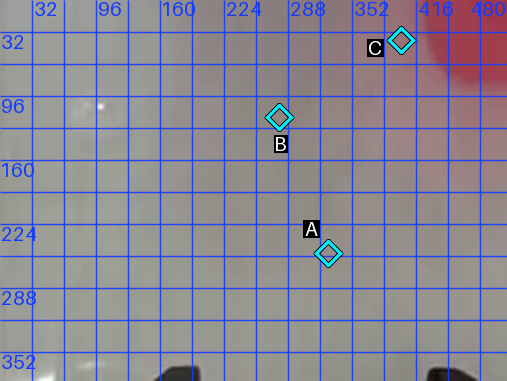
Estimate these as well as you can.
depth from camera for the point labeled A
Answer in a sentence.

The camera is 26.6 cm from the point labeled A.

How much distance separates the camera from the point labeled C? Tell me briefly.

Estimated at 29.7 cm.

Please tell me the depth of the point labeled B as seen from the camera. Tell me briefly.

Roughly 28.2 cm.

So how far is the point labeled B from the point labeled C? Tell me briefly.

Roughly 5.5 cm.

